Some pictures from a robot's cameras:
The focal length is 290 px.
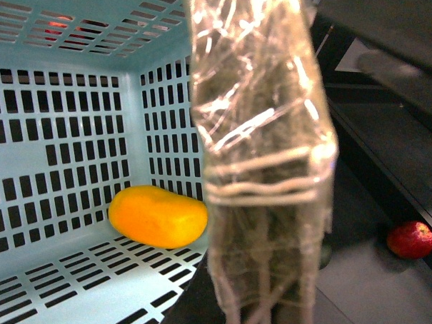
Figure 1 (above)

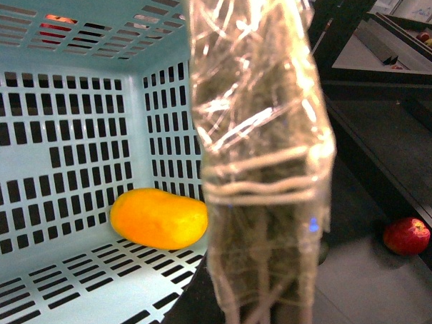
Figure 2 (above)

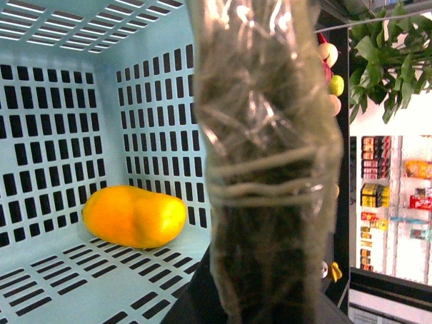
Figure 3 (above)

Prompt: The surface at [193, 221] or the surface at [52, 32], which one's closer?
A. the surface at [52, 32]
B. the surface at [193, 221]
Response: A

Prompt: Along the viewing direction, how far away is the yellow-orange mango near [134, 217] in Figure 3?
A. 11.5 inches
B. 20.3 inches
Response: A

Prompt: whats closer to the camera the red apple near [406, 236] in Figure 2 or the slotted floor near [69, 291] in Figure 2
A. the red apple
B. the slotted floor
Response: B

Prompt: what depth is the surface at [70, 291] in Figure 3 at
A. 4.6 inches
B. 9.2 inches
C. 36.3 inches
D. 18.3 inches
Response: B

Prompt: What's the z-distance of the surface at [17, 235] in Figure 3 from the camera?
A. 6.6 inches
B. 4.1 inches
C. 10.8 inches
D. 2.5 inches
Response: C

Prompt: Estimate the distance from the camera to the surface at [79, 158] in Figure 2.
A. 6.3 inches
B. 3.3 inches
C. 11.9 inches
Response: C

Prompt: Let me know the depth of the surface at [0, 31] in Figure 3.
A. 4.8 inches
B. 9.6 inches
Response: B

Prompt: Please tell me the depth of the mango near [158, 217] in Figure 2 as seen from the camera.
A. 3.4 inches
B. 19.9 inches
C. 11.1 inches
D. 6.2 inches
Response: C

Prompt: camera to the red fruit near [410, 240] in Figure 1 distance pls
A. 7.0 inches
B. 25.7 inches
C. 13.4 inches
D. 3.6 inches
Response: B

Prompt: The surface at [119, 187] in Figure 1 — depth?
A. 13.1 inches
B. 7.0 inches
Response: A

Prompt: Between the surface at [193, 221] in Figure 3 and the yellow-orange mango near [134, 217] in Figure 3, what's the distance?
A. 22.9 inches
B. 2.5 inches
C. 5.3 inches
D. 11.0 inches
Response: B

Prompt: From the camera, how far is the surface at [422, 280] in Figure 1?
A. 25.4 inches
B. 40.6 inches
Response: A

